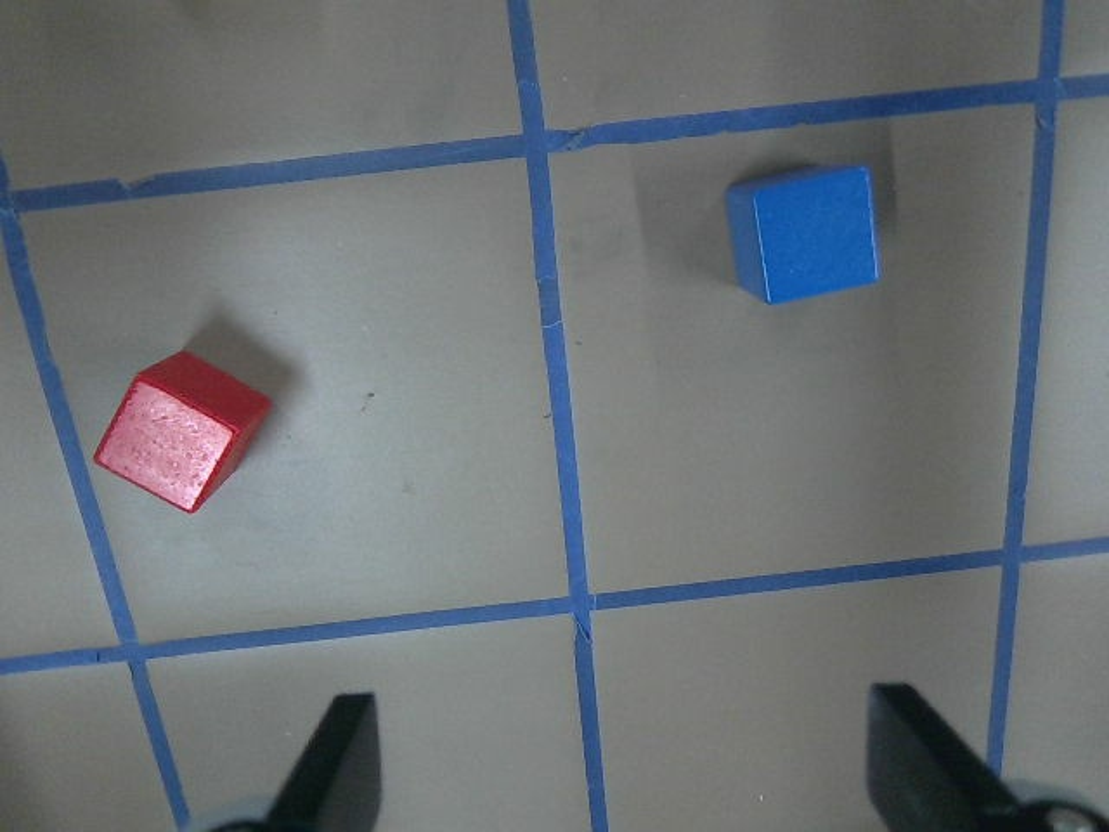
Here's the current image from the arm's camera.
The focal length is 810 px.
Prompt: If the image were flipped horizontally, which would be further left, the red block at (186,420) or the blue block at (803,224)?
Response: the blue block

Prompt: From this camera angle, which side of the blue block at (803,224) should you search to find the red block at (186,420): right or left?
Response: left

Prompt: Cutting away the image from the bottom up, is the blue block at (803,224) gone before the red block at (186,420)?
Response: no

